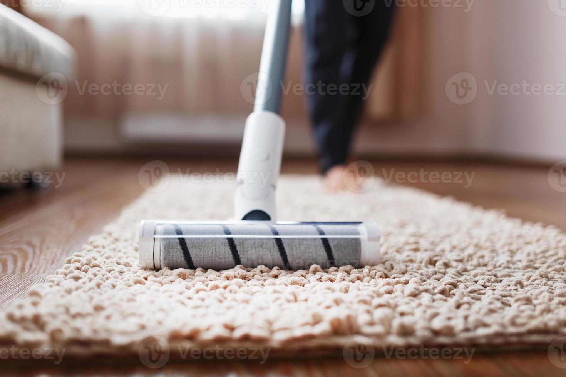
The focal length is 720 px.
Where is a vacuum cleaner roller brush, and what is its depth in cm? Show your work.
Pixel: (257, 244)
Edges: (140, 244), (378, 244)
Apparent span = 378 − 140 = 238 px
True span ≈ 25.0 cm
Depth = focal length × true span / apparent span = 720 × 25.0 / 238 = 75.6 cm
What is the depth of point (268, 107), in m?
0.86
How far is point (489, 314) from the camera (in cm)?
68.3
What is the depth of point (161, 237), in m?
0.75
